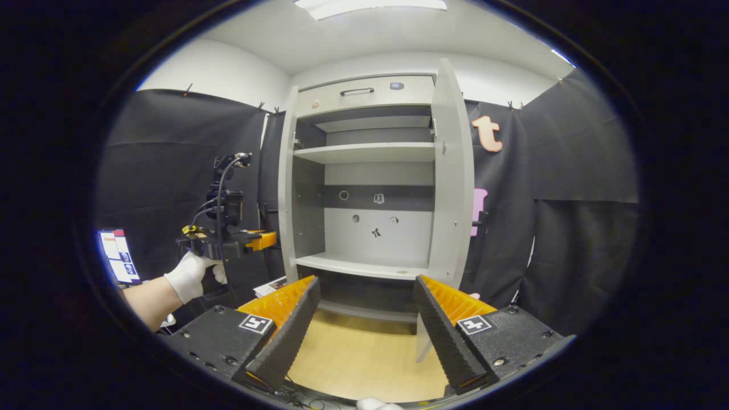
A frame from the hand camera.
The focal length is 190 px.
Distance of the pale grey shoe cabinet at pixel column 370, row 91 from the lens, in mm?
131
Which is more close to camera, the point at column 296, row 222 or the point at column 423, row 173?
point at column 296, row 222
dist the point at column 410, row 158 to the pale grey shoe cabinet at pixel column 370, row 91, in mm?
91
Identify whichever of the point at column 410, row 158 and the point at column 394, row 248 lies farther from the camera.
point at column 394, row 248
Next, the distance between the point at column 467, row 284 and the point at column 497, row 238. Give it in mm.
104
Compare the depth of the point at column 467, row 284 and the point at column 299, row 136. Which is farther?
point at column 467, row 284
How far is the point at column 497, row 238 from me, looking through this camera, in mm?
244
